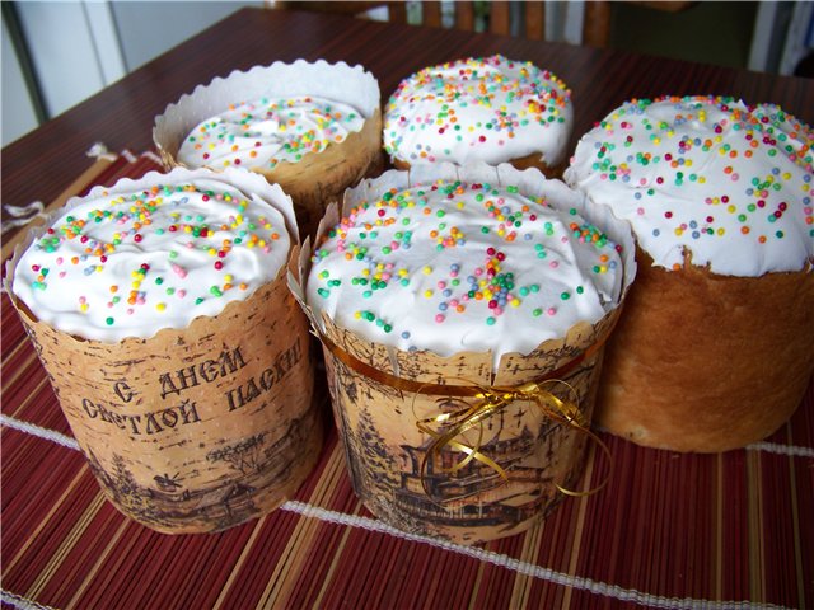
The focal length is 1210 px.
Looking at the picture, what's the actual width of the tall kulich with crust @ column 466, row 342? 12.5 centimeters.
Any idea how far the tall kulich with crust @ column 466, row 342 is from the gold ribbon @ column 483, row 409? 2.3 centimeters.
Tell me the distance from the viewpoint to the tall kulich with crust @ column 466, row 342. 37.7 centimeters.
